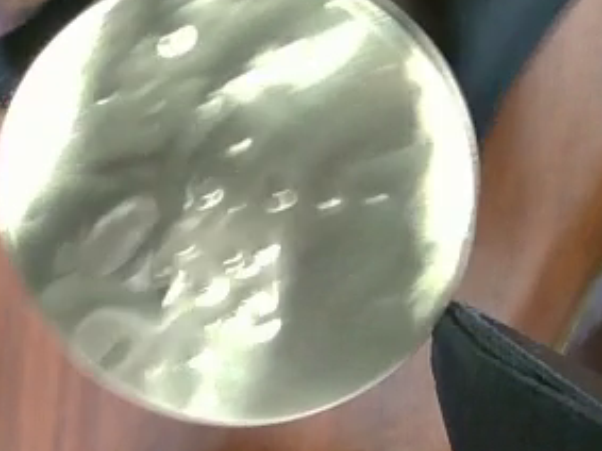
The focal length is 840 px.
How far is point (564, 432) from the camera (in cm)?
9.5
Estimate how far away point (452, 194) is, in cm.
13.6
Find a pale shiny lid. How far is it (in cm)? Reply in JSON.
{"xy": [237, 162], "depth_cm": 14.1}
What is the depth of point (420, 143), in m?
0.14
